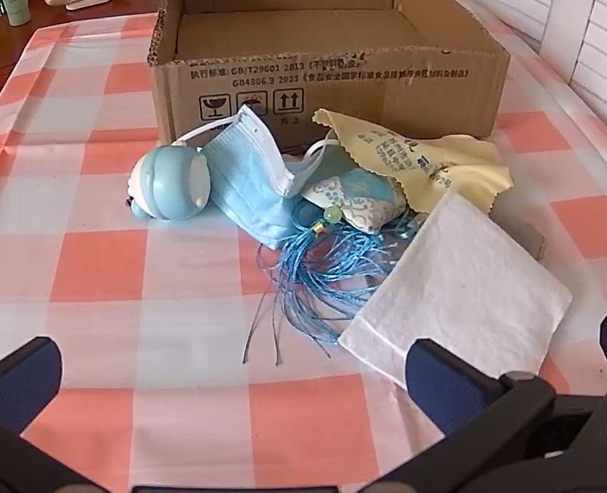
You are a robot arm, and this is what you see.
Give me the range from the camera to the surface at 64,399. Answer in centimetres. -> 23.3 cm
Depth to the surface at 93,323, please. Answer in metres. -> 0.265 m
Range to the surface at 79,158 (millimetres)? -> 356 mm
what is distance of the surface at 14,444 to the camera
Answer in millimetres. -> 64 mm
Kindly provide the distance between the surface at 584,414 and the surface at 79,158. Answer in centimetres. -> 35.9 cm
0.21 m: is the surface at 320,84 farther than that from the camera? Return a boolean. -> true
